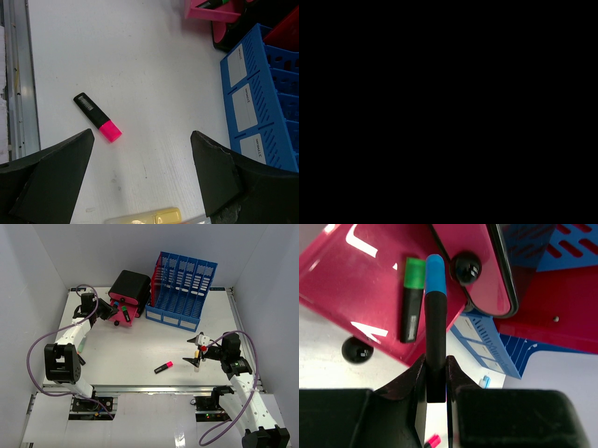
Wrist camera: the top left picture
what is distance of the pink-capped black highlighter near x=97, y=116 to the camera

The distance between the lens and the pink-capped black highlighter near x=97, y=116 is 31.5 cm.

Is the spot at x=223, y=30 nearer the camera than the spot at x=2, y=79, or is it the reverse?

Between the spot at x=2, y=79 and the spot at x=223, y=30, the nearer to the camera turns out to be the spot at x=2, y=79.

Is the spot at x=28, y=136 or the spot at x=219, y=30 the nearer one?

Out of the spot at x=28, y=136 and the spot at x=219, y=30, closest to the camera is the spot at x=28, y=136.

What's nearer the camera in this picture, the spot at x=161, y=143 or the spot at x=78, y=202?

Of the spot at x=161, y=143 and the spot at x=78, y=202, the shallower in depth is the spot at x=78, y=202.

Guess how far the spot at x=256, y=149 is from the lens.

Seen from the camera, the spot at x=256, y=149 lies at a depth of 31.7 cm.

